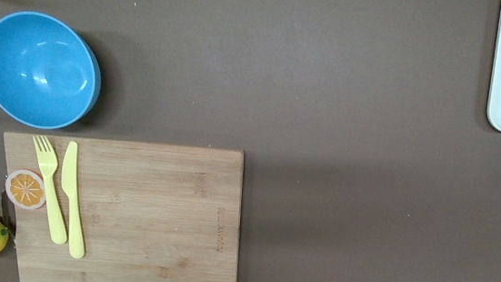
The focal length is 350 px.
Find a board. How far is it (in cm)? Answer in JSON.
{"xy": [145, 216], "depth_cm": 50.9}
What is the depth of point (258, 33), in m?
0.465
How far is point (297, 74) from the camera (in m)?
0.479
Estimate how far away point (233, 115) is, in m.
0.490
